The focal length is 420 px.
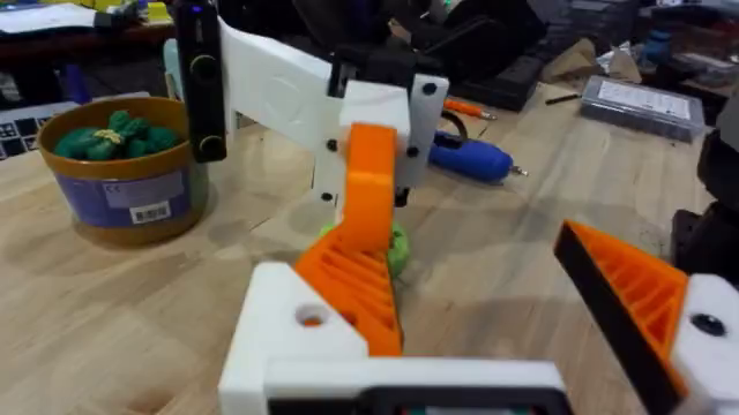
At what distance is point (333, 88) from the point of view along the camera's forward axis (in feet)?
0.795

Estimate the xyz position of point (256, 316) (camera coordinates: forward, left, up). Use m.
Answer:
(0.103, 0.027, -0.026)

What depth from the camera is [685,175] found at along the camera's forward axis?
62.3 cm

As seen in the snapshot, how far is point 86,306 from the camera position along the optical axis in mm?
341

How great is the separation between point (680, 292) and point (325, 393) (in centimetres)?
10.6

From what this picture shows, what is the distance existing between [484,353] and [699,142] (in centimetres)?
66.2

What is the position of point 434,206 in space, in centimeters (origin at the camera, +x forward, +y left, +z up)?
(49.9, -8.1, 0.6)

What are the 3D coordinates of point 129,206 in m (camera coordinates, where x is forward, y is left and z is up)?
(0.365, 0.205, 0.004)

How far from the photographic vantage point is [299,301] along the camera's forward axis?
0.356 feet

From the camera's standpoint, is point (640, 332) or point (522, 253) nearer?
point (640, 332)

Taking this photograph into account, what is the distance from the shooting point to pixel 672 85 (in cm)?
115.5

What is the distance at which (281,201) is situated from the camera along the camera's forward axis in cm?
48.0

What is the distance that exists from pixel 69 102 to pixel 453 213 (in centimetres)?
142.9

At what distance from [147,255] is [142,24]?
127.7cm

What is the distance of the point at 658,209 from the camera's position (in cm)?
54.0

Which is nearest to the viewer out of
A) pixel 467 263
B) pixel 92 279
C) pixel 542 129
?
pixel 92 279

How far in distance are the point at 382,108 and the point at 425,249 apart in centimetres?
25.9

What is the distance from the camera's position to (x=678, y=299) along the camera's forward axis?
119 millimetres

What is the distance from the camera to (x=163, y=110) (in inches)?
17.70

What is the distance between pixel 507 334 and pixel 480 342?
1.06 inches

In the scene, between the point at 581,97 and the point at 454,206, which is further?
the point at 581,97

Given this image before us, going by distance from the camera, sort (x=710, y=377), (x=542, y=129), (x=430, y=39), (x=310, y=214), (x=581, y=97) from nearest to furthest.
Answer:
(x=710, y=377) → (x=430, y=39) → (x=310, y=214) → (x=542, y=129) → (x=581, y=97)

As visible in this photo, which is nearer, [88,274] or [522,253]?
[88,274]
